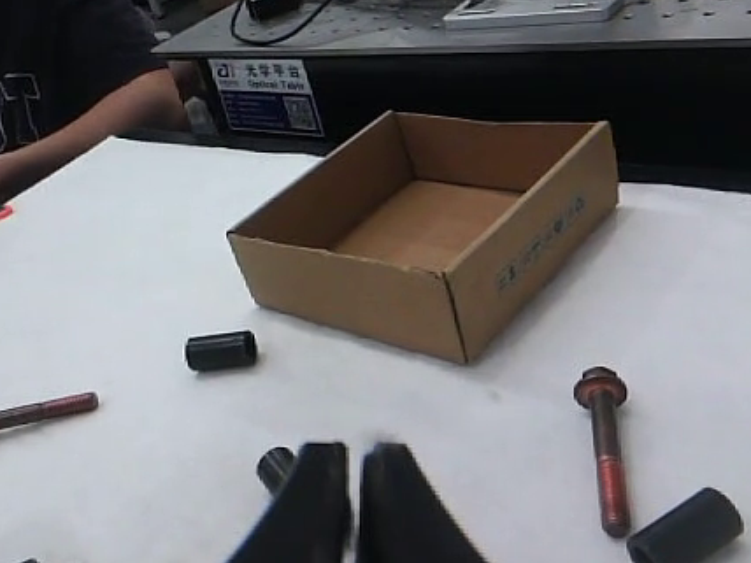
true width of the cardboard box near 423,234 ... 7.1 in
